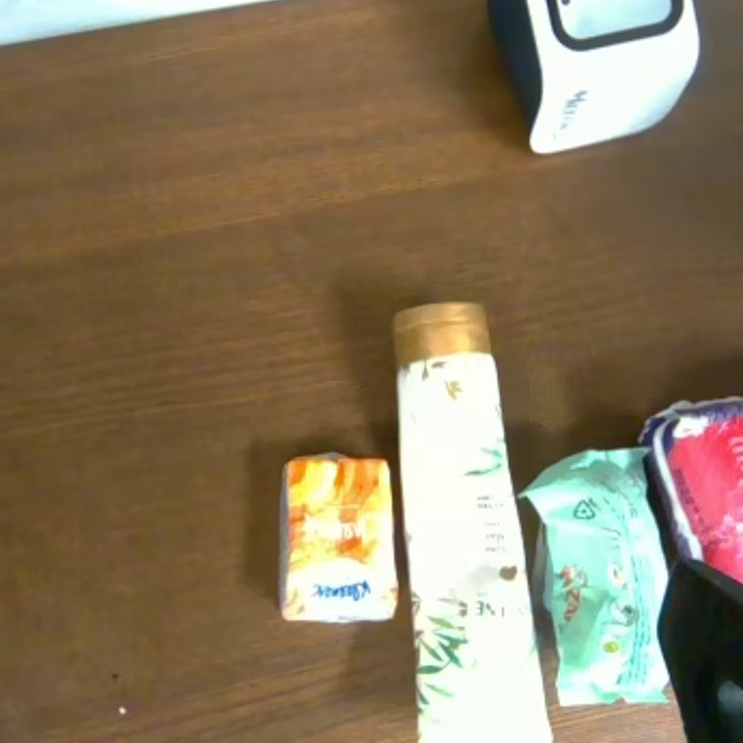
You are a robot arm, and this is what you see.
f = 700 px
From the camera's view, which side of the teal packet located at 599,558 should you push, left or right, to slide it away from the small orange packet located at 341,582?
left
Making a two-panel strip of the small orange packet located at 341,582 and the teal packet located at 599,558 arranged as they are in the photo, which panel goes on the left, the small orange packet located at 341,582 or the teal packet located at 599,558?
the small orange packet
